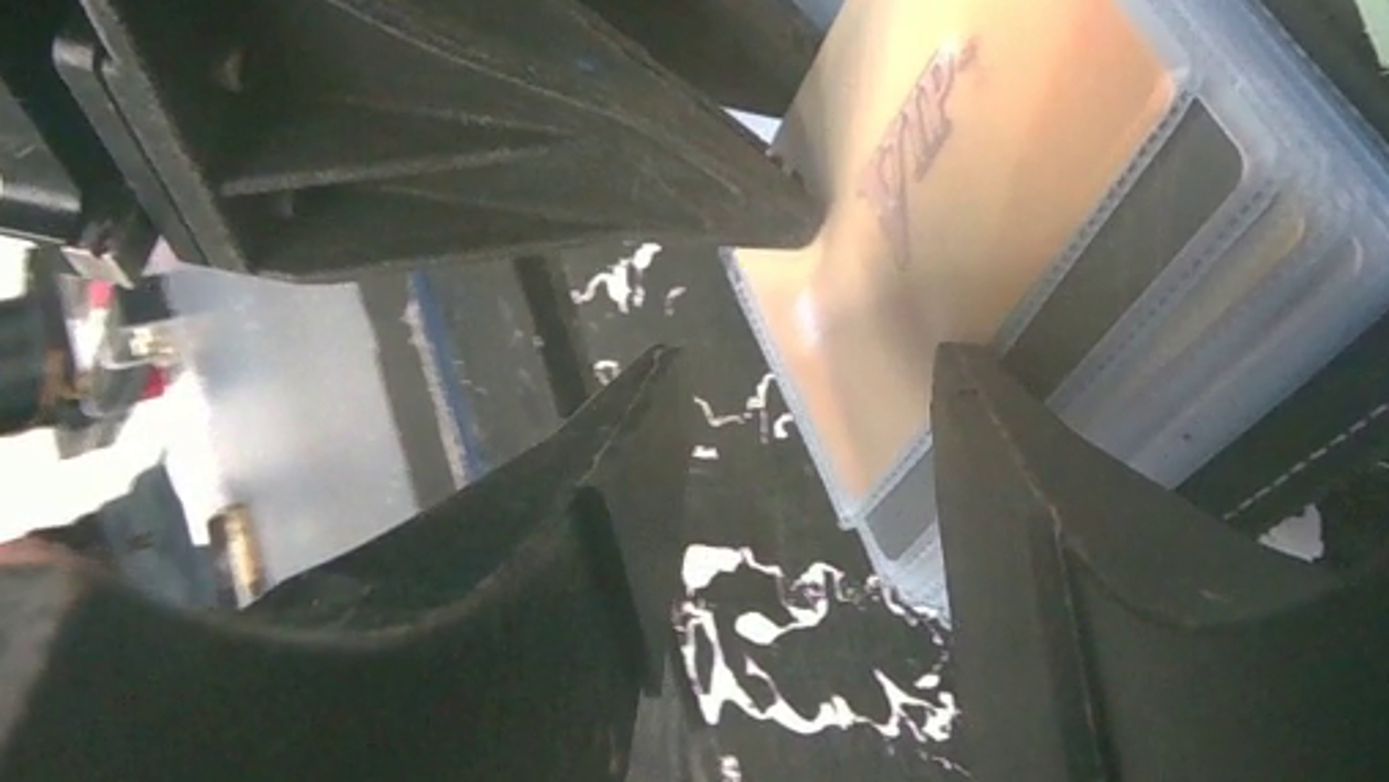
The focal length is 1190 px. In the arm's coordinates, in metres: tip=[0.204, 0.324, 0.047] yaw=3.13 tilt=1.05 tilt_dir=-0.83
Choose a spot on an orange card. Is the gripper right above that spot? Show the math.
Orange card: at (982, 105)
Going straight down, the gripper lands at: (910, 340)
Offset right in the picture: about 0.013 m
Offset up in the picture: about 0.033 m
Picture right, in the arm's axes = (cos(yaw), sin(yaw)) = (cos(3.13), sin(3.13)) = (-1.000, 0.012)
Picture up, in the arm's axes = (-sin(yaw), cos(yaw)) = (-0.012, -1.000)
Move = offset right * picture right + offset up * picture up = 0.013 * (-1.000, 0.012) + 0.033 * (-0.012, -1.000) = (-0.013, -0.033) m
Goal = tip + move = (0.204, 0.324) + (-0.013, -0.033) = (0.191, 0.291) m
Distance to move = sqrt((-0.013)^2 + (-0.033)^2) = 0.035 m
Lined up (within 0.02 m)? 0.035 >= 0.02, so no
